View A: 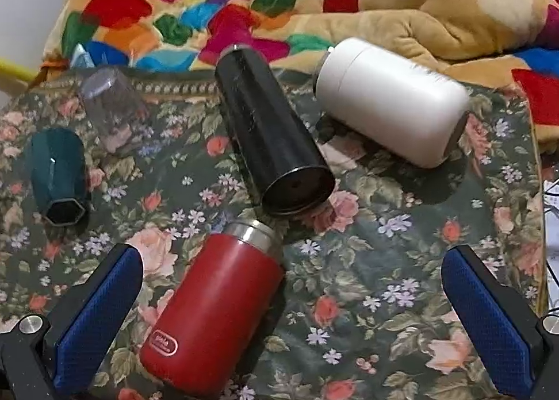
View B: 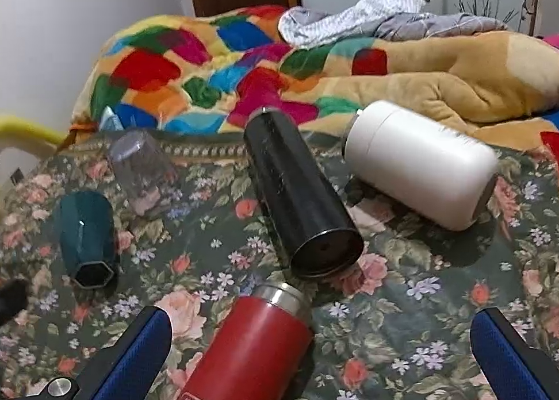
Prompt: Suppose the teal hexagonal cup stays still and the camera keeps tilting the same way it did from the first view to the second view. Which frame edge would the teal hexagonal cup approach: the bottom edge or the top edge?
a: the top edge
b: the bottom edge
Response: b: the bottom edge

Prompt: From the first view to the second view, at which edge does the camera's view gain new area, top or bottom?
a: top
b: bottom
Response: a: top

